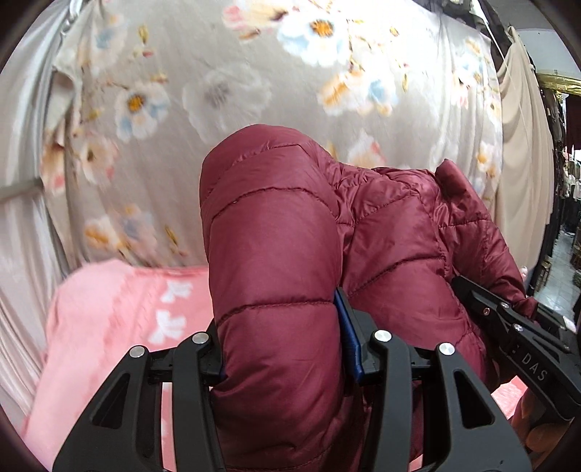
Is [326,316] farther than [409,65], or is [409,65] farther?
[409,65]

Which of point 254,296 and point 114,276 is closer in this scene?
point 254,296

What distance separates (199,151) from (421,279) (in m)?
0.541

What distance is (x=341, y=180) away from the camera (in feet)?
0.509

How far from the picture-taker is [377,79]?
519 mm

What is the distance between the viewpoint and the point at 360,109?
55.4cm

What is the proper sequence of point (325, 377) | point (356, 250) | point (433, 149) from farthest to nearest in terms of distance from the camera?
point (433, 149) > point (356, 250) > point (325, 377)

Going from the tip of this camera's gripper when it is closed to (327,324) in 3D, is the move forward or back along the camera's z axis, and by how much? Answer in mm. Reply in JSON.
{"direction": "back", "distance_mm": 54}

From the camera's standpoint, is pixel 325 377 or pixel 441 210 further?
pixel 441 210

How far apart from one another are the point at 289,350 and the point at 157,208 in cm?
61.1

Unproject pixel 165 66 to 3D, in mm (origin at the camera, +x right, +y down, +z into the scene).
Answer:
(-308, -417, 363)

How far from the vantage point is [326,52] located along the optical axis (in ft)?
1.454

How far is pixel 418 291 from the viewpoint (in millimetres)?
93

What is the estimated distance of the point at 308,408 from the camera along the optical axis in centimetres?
5.5

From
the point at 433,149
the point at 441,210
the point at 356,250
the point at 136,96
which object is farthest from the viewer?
the point at 433,149

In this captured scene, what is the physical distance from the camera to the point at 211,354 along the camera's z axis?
2.70 inches

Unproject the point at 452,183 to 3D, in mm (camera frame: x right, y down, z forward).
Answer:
(144, -46, 156)

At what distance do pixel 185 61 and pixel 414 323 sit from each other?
62.7 centimetres

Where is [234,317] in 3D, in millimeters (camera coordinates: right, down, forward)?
(-19, 27, 69)

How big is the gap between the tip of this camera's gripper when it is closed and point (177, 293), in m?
0.571

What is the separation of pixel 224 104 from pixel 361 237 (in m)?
0.495

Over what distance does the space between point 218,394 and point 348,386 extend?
1.89 inches

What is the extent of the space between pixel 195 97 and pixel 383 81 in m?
0.544

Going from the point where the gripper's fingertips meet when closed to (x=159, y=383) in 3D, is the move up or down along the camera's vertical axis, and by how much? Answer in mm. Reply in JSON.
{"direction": "down", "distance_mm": 19}

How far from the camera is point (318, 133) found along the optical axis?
0.556 metres

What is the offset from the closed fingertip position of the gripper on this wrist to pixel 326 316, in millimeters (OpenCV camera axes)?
(14, -5, -51)

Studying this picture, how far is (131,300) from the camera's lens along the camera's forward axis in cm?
48.5
